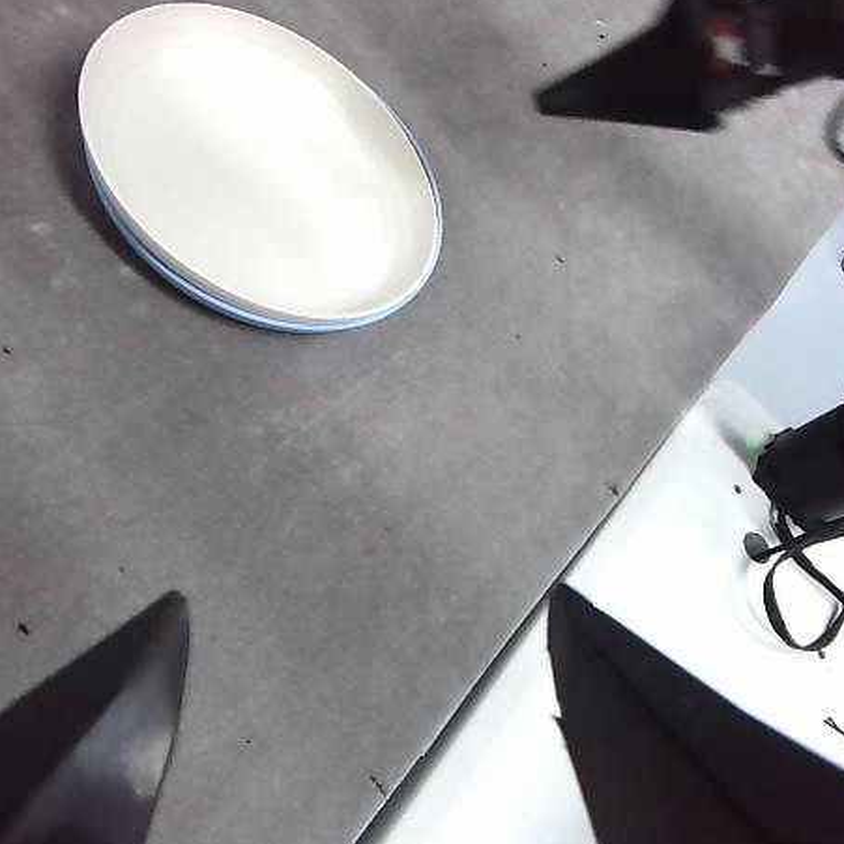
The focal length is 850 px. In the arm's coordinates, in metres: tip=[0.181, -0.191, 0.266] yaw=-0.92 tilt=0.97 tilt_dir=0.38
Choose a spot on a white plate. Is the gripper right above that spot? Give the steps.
White plate: at (255, 165)
Going straight down, the gripper lands at: (135, 820)
Gap right in the picture ≈ 0.015 m
Gap up in the picture ≈ 0.335 m
Picture right, in the arm's axes = (cos(yaw), sin(yaw)) = (cos(-0.92), sin(-0.92)) = (0.606, -0.796)
Picture up, in the arm's axes = (-sin(yaw), cos(yaw)) = (0.796, 0.606)
Move = gap right × picture right + gap up × picture up = 0.015 × (0.606, -0.796) + 0.335 × (0.796, 0.606) = (0.276, 0.191) m
New position = tip + move = (0.181, -0.191) + (0.276, 0.191) = (0.457, 0.000) m
Length of the move = √(0.276² + 0.191²) = 0.336 m
Lined up (within 0.02 m)? 0.336 ≥ 0.02, so no
